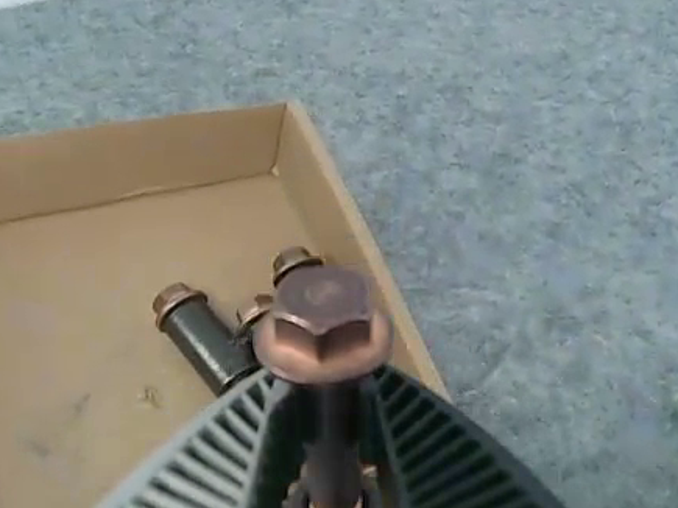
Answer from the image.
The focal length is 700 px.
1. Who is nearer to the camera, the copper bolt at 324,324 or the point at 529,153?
the copper bolt at 324,324
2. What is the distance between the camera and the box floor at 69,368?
24cm
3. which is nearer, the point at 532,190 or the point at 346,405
the point at 346,405
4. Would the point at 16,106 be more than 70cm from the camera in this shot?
nope
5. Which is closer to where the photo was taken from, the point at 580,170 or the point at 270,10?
the point at 580,170
